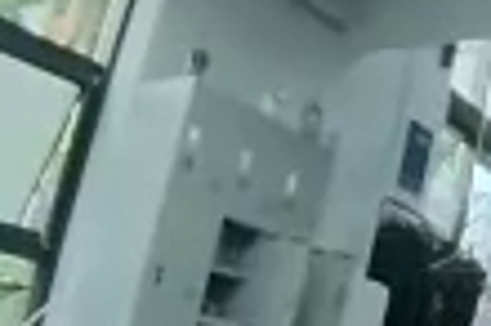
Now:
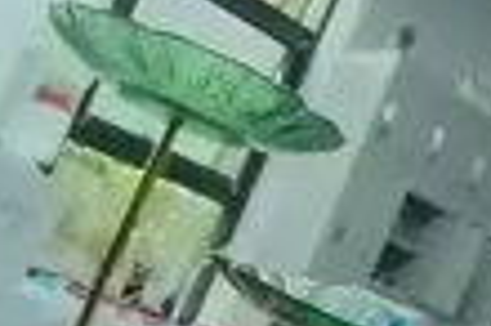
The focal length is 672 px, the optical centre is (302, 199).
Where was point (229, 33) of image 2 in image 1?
[16, 78]
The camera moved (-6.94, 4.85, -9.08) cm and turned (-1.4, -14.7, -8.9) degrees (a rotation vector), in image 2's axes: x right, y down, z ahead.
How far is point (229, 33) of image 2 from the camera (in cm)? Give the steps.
Same point in image 1: (16, 78)
Lens distortion: too large to triangulate
Depth ≈ 312.8 cm
